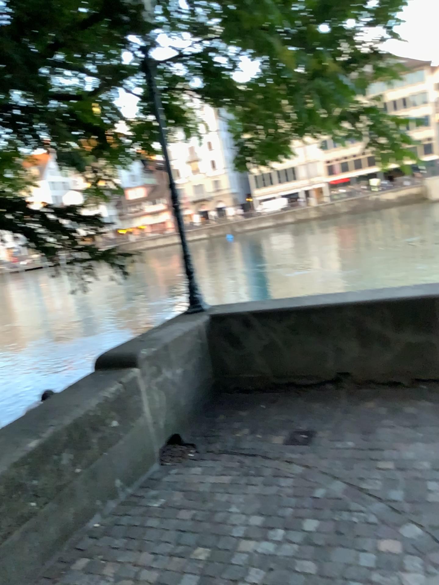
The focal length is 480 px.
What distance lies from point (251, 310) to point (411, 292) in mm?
1355

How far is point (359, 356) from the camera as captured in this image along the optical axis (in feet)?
13.0

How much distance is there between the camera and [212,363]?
14.9 ft

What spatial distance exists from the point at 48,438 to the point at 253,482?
125cm

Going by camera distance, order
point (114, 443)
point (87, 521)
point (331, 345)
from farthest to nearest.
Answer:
1. point (331, 345)
2. point (114, 443)
3. point (87, 521)

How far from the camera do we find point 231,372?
14.8 feet

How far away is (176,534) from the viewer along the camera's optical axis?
8.36ft

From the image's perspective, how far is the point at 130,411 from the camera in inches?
128

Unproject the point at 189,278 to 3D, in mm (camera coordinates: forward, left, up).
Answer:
(4727, 281, 71)

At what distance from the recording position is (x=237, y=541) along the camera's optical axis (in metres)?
2.40

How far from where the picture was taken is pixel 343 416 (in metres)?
3.58

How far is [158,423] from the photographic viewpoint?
3570 millimetres

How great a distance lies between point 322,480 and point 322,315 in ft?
5.02

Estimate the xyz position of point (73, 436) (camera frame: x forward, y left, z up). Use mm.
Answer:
(2750, 827, -857)

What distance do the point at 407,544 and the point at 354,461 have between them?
0.79 m

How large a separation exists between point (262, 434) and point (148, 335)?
1.18 metres

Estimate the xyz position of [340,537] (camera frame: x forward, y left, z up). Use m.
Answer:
(2.28, -0.58, -1.19)

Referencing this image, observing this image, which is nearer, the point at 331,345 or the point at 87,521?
the point at 87,521

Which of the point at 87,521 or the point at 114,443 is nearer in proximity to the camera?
the point at 87,521

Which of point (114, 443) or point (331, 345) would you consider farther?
point (331, 345)

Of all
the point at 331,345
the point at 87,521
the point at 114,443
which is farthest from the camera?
the point at 331,345

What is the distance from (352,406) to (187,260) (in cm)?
204

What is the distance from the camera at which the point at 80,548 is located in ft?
8.38
